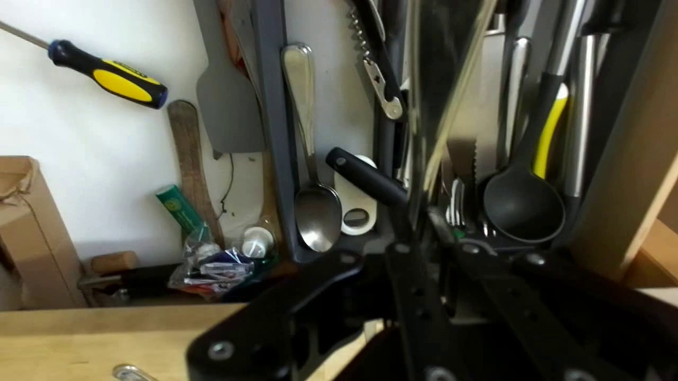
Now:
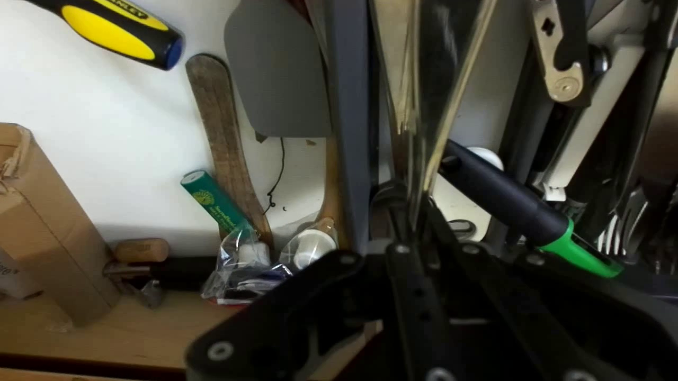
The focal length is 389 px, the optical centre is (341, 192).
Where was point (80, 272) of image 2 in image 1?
[61, 280]
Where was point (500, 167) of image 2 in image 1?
[374, 166]
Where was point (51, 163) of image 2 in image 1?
[49, 187]
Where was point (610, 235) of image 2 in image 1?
[452, 212]
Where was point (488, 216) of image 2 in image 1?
[375, 203]
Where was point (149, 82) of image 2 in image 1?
[140, 120]
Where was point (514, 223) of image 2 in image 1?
[387, 202]
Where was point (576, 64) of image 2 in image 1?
[395, 98]
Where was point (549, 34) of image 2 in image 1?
[378, 82]
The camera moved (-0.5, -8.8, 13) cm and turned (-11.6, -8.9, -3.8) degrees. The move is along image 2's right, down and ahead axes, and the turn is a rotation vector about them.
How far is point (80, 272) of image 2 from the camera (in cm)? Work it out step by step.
In image 1: (61, 280)
Lens distortion: small
Corrected for the turn = (61, 280) rotated by (11.6, 8.9, 3.8) degrees = (146, 181)
Disparity in y = 181 − 272 = -91 px
Pixels from centre = 181 − 192 = -11 px
Depth = (focal length × move down − pixels from centre × move ahead) / disparity = (389 × (-8.8) − (-11) × 13) / (-91) = (-3423.2 − (-143)) / (-91) = -3280.2 / (-91) = 36.0 cm
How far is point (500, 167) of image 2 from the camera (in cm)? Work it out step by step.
In image 1: (374, 166)
Lens distortion: small
Corrected for the turn = (374, 166) rotated by (11.6, 8.9, 3.8) degrees = (443, 87)
Disparity in y = 87 − 167 = -80 px
Pixels from centre = 87 − 192 = -105 px
Depth = (focal length × move down − pixels from centre × move ahead) / disparity = (389 × (-8.8) − (-105) × 13) / (-80) = (-3423.2 − (-1365)) / (-80) = -2058.2 / (-80) = 25.7 cm
